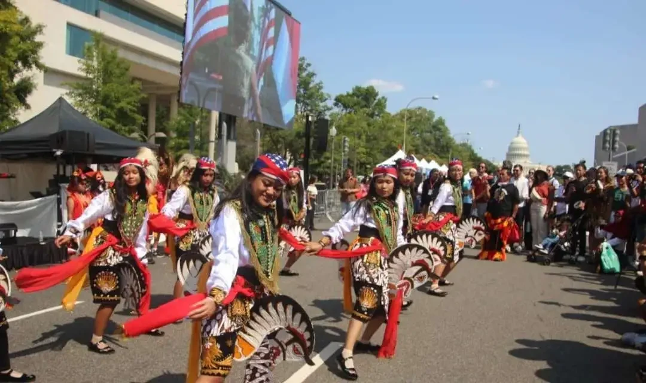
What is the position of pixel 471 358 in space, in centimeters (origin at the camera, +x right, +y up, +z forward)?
(145, -164, 571)

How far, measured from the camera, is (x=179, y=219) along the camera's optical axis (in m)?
7.09

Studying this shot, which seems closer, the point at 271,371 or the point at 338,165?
the point at 271,371

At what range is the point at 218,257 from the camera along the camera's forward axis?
334 centimetres

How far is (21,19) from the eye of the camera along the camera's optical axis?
19594 millimetres

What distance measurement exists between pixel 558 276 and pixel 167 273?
24.0 feet

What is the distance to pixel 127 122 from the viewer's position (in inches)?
1133

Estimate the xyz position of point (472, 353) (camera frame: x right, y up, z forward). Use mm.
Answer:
(1515, -1636, 5898)

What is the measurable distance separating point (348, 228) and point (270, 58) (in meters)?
17.7

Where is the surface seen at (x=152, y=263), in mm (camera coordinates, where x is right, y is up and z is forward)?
(-3255, -1367, 11156)

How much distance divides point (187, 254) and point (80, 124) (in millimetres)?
9225

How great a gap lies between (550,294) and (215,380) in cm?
735

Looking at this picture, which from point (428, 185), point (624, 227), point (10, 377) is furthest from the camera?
point (428, 185)

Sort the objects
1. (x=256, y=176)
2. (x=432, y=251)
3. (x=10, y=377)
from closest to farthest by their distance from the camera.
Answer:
1. (x=256, y=176)
2. (x=10, y=377)
3. (x=432, y=251)

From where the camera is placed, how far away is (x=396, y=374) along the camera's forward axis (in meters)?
5.17

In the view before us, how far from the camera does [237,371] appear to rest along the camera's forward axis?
16.8 feet

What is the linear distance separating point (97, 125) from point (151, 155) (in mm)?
7905

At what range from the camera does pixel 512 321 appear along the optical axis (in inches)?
288

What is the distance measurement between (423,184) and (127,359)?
506 inches

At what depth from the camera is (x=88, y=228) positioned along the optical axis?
6.94 meters

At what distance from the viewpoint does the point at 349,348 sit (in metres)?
5.05

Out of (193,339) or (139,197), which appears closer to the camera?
(193,339)
